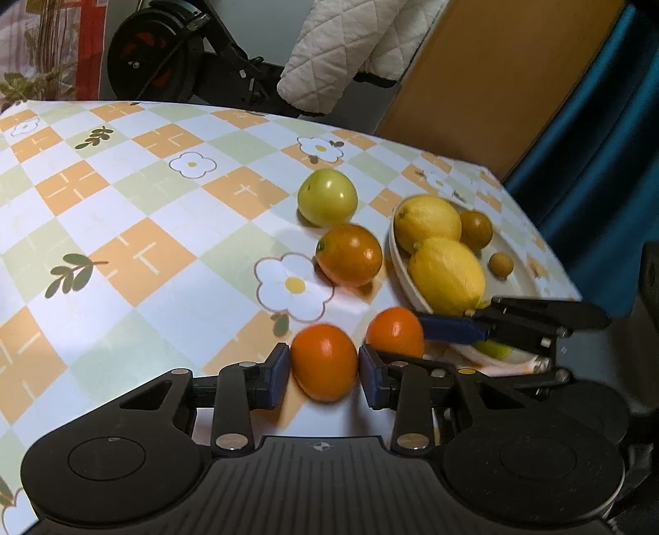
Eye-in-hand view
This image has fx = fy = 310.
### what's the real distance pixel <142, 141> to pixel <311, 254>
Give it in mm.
202 millimeters.

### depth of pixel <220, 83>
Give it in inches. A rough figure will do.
33 inches.

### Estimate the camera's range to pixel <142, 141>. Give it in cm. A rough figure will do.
24 centimeters.

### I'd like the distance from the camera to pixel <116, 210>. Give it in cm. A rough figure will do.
19 centimeters.

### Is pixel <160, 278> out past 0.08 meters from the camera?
Yes.

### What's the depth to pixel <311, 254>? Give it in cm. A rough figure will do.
23 centimeters.

